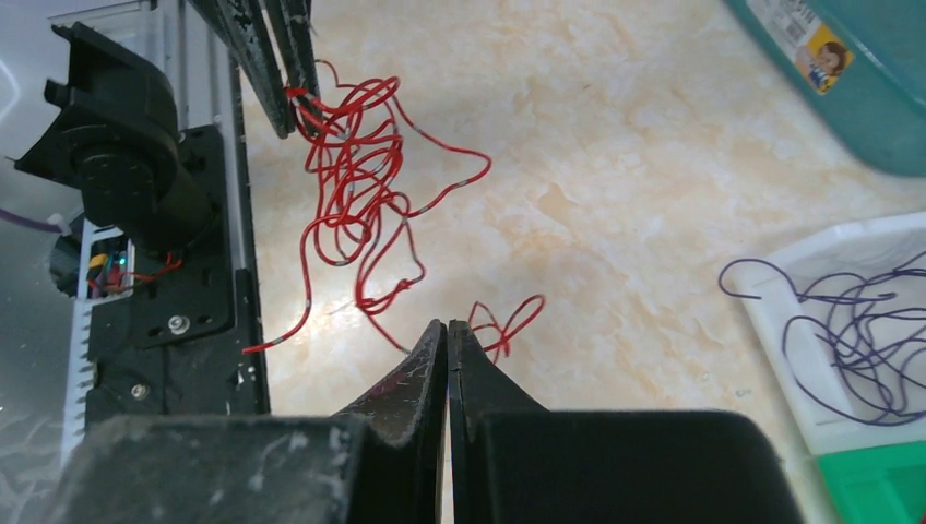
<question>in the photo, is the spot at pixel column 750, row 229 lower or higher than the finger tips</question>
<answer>higher</answer>
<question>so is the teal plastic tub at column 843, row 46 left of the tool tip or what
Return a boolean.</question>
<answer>false</answer>
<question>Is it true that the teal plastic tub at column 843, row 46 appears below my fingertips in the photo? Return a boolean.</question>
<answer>false</answer>
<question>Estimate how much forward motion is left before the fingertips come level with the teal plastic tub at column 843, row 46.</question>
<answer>27.5 cm</answer>
